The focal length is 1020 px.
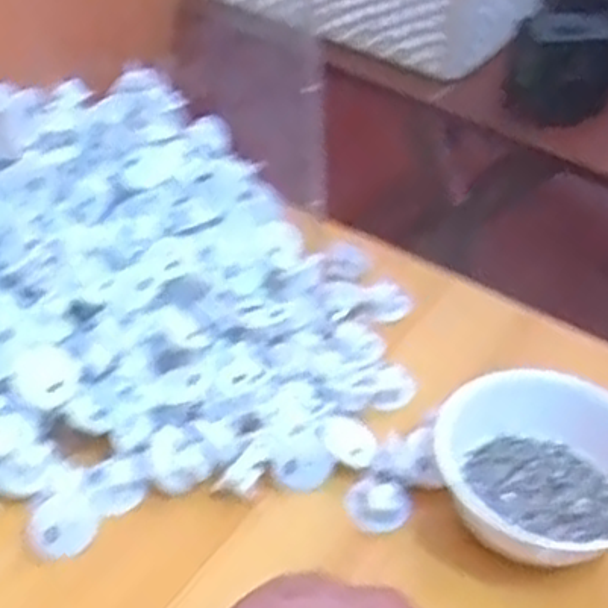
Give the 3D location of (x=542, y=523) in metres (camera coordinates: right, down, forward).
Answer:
(0.125, 0.115, 0.540)

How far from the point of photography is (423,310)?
0.70m

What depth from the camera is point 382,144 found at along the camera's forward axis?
1045 millimetres

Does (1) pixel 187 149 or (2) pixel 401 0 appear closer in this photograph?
(1) pixel 187 149

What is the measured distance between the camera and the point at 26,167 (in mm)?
586

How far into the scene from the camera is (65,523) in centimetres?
51.0

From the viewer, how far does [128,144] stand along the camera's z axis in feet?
2.04

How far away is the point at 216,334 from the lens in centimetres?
60.1

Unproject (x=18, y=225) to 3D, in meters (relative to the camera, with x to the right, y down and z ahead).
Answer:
(-0.157, -0.043, 0.560)

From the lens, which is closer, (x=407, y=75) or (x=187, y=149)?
(x=187, y=149)

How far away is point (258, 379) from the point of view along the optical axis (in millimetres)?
580

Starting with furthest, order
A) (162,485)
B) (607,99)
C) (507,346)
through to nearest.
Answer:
(607,99), (507,346), (162,485)

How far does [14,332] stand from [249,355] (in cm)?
13.6

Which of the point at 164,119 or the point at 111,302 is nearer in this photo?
the point at 111,302

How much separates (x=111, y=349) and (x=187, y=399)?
0.05 m

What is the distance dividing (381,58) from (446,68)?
5.7cm

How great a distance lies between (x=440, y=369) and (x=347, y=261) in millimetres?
104

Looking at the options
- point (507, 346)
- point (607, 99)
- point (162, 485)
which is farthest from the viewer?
point (607, 99)

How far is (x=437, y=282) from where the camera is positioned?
2.284 ft

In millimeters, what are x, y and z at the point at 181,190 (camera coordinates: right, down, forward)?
(-76, -71, 631)

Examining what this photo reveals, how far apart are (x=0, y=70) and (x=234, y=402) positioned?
436mm

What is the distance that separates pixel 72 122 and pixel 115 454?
0.21 m

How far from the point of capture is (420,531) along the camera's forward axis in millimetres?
550
